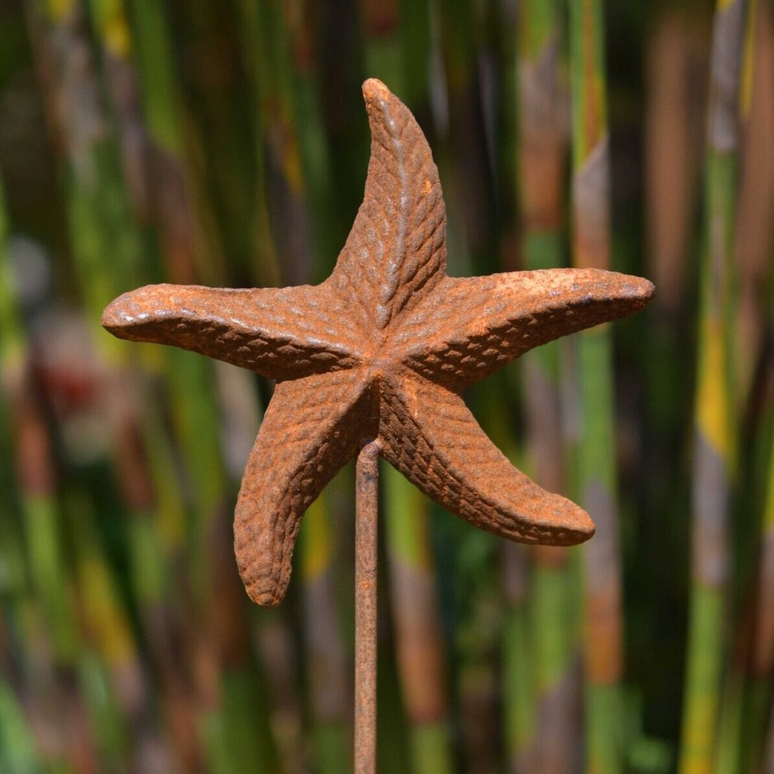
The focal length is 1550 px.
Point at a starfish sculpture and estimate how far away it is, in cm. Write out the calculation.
Pixel: (381, 362)
Edge pixels: (265, 415), (644, 280)
Apparent size = √((644 - 265)² + (415 - 280)²) = 402 px
Actual size ≈ 8.8 cm
Depth = focal length · actual size / apparent size = 1550 · 8.8 / 402 = 33.9 cm
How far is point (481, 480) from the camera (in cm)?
34.1
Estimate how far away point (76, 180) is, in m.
0.479
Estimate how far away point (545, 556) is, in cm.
46.4
